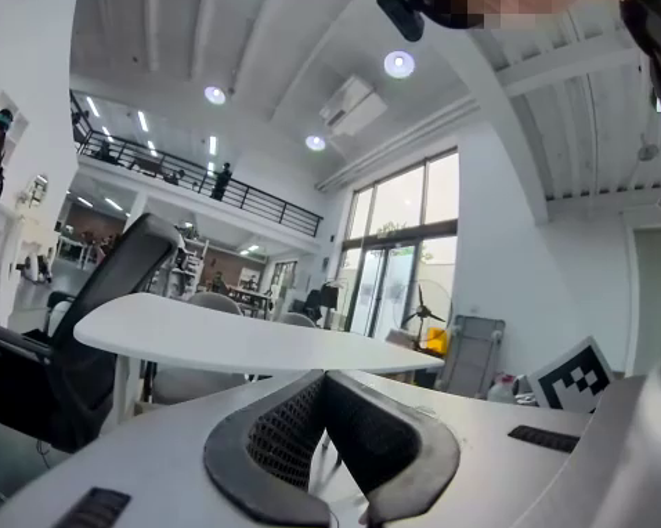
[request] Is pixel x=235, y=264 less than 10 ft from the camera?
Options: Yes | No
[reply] No
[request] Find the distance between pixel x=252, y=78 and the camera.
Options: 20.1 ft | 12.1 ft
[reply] 12.1 ft
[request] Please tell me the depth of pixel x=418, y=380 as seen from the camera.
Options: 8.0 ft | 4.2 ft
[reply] 8.0 ft
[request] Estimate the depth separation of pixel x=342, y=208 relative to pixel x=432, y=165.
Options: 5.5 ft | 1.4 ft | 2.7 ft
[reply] 5.5 ft
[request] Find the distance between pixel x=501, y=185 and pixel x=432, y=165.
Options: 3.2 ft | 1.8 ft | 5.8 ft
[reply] 5.8 ft
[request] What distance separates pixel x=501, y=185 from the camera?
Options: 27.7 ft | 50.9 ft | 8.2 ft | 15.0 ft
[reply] 8.2 ft
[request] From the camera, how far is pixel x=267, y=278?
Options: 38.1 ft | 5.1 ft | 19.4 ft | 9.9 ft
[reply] 19.4 ft
